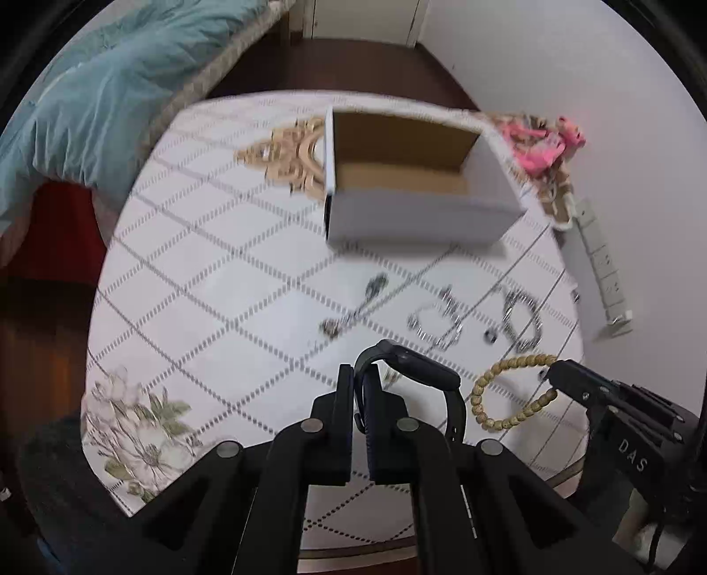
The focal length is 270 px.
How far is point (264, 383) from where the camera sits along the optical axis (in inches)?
7.71

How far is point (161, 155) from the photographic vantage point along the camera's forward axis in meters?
0.259

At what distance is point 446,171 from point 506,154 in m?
0.163

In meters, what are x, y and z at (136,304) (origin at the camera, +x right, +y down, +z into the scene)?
(-0.209, 0.004, 0.197)

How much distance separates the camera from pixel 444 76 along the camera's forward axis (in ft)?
4.177

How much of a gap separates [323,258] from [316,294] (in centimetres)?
3.4

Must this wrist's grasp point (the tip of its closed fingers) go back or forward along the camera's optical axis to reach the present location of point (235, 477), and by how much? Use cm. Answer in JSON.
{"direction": "back", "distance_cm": 8.1}

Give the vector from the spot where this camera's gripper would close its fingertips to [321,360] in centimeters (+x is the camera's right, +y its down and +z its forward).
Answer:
(-2.7, 1.2, 7.8)

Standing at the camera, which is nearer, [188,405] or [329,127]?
[188,405]

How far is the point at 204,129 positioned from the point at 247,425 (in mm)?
374

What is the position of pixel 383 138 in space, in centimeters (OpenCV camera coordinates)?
(3.0, -17.6, 25.5)

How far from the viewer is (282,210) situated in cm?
24.9

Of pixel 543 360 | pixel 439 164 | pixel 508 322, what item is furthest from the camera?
pixel 439 164

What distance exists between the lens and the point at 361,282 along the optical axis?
235 mm

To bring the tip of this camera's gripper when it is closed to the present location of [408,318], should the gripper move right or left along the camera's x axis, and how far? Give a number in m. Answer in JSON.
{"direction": "right", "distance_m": 0.046}

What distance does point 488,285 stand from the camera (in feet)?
0.829

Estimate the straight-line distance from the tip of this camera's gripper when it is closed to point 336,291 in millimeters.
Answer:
108

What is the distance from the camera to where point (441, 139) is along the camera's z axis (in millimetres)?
258

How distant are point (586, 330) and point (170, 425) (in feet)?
3.351

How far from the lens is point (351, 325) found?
0.725ft

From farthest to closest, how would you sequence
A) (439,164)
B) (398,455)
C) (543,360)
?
(439,164), (543,360), (398,455)

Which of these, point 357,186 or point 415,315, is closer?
point 415,315

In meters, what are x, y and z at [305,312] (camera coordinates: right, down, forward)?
(-0.041, 0.010, 0.219)

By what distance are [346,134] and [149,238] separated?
236mm

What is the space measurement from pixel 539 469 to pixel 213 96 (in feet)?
5.663

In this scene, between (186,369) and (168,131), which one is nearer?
(186,369)

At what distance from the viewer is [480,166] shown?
25.9 centimetres
